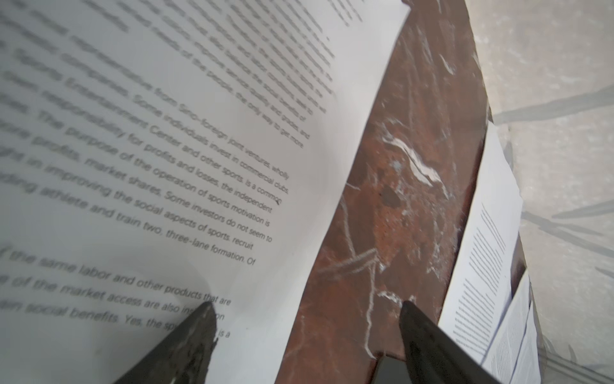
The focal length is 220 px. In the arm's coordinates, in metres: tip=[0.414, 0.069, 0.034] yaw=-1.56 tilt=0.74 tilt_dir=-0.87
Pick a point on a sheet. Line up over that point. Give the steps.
Sheet: pixel (184, 115)
Spot straight below the gripper: (276, 292)
Gap right in the image ≈ -0.042 m
Gap up in the image ≈ 0.080 m
Image right, in the arm's axes = (cos(yaw), sin(yaw)) = (cos(-1.56), sin(-1.56)) = (0.011, -1.000)
Image up, in the arm's axes = (-sin(yaw), cos(yaw)) = (1.000, 0.011)
Move = gap right × image right + gap up × image up = -0.042 × (0.011, -1.000) + 0.080 × (1.000, 0.011) = (0.080, 0.043) m
Target = tip + move = (0.414, 0.069) + (0.080, 0.043) = (0.494, 0.112) m
Length of the move = √(0.080² + 0.043²) = 0.091 m
Already lined up (within 0.02 m)? 0.091 ≥ 0.02, so no
